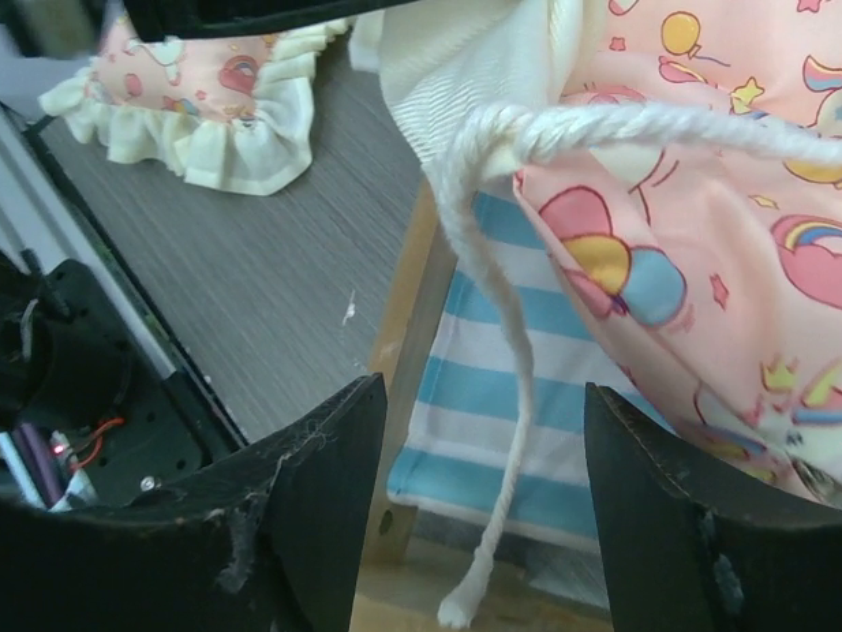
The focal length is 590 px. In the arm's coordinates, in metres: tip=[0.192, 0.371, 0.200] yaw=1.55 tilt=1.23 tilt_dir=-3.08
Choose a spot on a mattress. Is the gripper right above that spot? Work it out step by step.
Mattress: at (452, 457)
Where the gripper would land: (534, 444)
Gap right in the image ≈ -0.033 m
Gap up in the image ≈ -0.005 m
Image right, in the arm's axes = (cos(yaw), sin(yaw)) = (cos(1.55), sin(1.55)) = (0.021, 1.000)
Image up, in the arm's axes = (-sin(yaw), cos(yaw)) = (-1.000, 0.021)
Move = gap right * image right + gap up * image up = -0.033 * (0.021, 1.000) + (-0.005) * (-1.000, 0.021) = (0.004, -0.033) m
Target = tip + move = (0.192, 0.371) + (0.004, -0.033) = (0.196, 0.338) m
Distance to move = sqrt(0.004^2 + (-0.033)^2) = 0.033 m
Lined up (within 0.02 m)? 0.033 >= 0.02, so no
